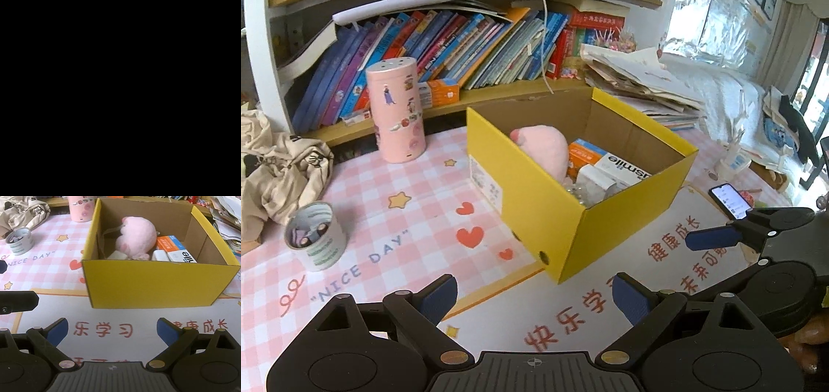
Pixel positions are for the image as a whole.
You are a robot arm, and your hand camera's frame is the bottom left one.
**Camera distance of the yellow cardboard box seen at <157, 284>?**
21.6 centimetres

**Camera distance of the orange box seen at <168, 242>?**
32.4 centimetres

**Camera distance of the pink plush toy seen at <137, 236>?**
29.8 centimetres

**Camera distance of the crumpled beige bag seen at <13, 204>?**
36.4 centimetres

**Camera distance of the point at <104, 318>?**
26.5 centimetres

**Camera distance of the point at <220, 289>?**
23.2 centimetres

